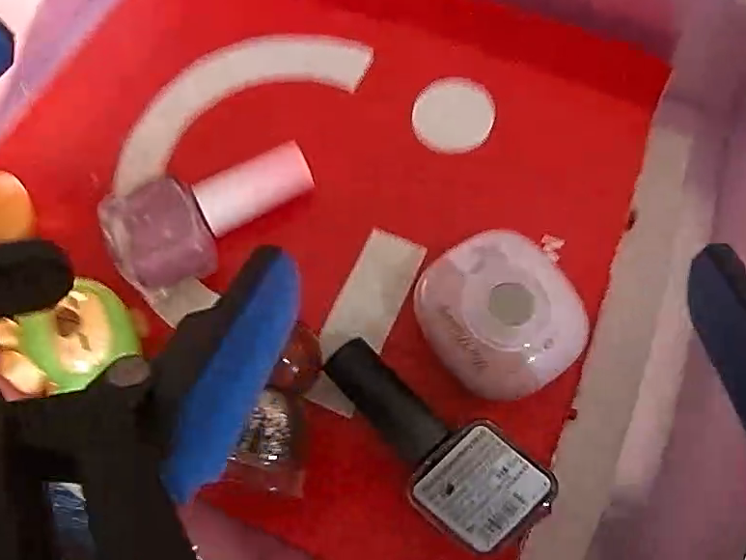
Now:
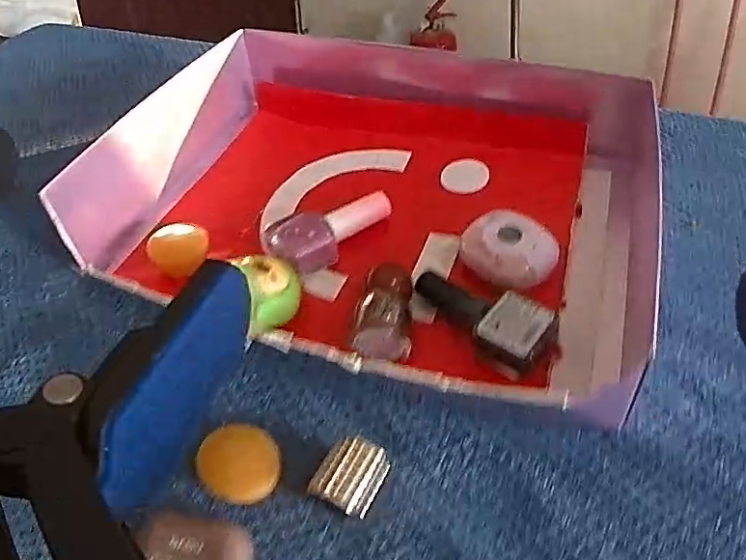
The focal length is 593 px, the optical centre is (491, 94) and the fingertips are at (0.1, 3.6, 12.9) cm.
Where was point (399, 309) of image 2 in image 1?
[288, 418]
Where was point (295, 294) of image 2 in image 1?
[130, 347]
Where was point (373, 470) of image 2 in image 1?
out of view
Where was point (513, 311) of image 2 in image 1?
[483, 465]
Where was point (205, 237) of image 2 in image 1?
[28, 202]
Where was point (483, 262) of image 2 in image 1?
[451, 350]
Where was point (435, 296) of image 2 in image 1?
[358, 390]
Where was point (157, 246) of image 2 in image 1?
out of view
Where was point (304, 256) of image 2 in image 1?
[154, 267]
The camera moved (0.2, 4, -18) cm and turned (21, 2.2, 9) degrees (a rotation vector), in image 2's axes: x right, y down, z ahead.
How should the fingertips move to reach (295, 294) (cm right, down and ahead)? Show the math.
Same point in image 1: (130, 347)
Lens distortion: too large to triangulate
Depth by eye ≈ 27.6 cm
Right of the camera ≈ -9.9 cm
Down from the camera ≈ 10.1 cm
From the fingertips = (right, down, depth) - fingertips = (-9.9, 10.1, 27.6) - (0.1, 3.6, 12.9) = (-10.0, 6.5, 14.7) cm
Between the fingers? no
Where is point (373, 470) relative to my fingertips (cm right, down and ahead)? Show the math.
Same point in image 1: out of view, so can't triangulate
Depth by eye ≈ 19.9 cm
Right of the camera ≈ -4.7 cm
Down from the camera ≈ 15.0 cm
From the fingertips = (right, down, depth) - fingertips = (-4.7, 15.0, 19.9) - (0.1, 3.6, 12.9) = (-4.8, 11.4, 7.0) cm
Between the fingers? no
